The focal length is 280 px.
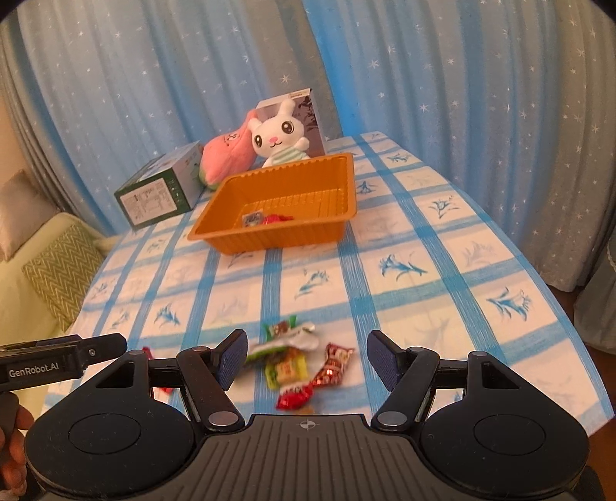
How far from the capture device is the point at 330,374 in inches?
10.47

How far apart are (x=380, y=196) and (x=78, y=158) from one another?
4.658 feet

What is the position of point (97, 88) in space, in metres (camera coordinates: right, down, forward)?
(-0.860, -0.731, 0.772)

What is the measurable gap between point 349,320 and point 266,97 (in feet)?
2.570

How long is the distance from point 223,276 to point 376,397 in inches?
11.88

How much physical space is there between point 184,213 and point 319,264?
44.0 cm

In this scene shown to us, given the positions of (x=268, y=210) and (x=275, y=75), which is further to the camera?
(x=275, y=75)

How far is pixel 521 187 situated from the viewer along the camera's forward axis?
0.805 meters

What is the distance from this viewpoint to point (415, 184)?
0.504 m

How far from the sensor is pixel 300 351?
302 millimetres

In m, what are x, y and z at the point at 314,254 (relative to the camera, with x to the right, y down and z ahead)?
(0.011, -0.017, 0.431)

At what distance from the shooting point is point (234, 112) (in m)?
0.847

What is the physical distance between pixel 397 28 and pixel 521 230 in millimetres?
886

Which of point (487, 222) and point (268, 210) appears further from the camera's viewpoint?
point (268, 210)

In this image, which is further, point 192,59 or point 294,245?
point 192,59

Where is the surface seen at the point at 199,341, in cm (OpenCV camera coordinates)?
(-14.5, 10.0, 35.8)

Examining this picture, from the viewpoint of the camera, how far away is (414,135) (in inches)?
30.69

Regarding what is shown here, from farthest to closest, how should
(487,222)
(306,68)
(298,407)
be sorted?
(306,68) > (487,222) > (298,407)

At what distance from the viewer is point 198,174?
74.2 cm

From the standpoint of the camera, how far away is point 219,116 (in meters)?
0.851

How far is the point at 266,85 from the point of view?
739mm

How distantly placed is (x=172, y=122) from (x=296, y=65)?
0.494 meters

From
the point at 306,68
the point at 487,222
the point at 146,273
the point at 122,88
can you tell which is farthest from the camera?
the point at 122,88
